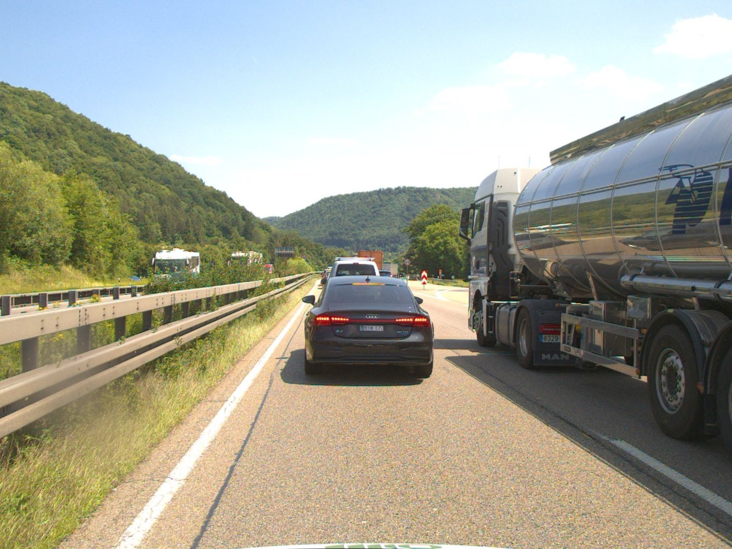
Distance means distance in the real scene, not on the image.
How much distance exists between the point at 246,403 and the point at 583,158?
6031 millimetres

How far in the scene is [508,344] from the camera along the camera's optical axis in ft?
44.5

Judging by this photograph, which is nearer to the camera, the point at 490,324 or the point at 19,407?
the point at 19,407

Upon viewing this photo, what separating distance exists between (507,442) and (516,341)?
6240mm

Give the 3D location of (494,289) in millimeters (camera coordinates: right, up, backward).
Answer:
(2568, -292, -14824)

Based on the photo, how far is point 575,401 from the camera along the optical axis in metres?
8.98

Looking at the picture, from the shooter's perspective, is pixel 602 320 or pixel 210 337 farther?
pixel 210 337

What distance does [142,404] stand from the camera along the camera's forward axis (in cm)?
713

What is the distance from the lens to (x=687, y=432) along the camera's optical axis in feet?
22.4

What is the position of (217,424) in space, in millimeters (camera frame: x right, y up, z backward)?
(-1484, -1425, -7345)

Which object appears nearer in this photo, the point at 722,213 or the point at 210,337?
the point at 722,213

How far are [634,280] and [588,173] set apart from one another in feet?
5.56

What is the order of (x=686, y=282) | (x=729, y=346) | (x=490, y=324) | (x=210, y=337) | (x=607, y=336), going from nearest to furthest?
(x=729, y=346)
(x=686, y=282)
(x=607, y=336)
(x=210, y=337)
(x=490, y=324)

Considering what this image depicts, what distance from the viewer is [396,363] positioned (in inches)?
377

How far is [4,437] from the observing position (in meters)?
4.60

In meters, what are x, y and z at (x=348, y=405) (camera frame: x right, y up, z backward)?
(-0.21, -1.45, -8.56)

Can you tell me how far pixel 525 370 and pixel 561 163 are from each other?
3.31m

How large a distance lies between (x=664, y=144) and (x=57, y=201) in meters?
72.3

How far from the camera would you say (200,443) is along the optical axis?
6.65 metres

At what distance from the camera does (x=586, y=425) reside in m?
7.59

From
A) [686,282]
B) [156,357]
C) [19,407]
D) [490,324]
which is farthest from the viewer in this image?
[490,324]

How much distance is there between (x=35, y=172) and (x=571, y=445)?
6913 centimetres

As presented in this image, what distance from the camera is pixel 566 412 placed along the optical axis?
822 centimetres
